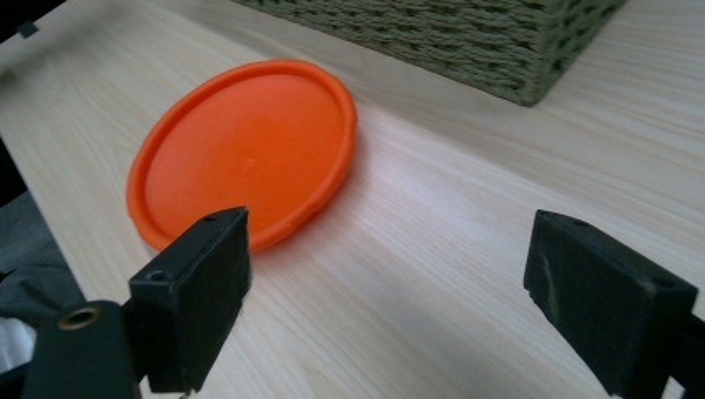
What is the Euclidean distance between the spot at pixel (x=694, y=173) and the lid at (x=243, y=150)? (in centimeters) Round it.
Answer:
24
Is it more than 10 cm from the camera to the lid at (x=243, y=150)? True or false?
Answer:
true
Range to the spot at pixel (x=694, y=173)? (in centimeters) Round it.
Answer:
16
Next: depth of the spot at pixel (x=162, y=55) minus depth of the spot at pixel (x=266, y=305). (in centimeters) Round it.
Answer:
16
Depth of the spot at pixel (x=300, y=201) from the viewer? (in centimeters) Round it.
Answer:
20
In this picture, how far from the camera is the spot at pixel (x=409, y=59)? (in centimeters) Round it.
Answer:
25
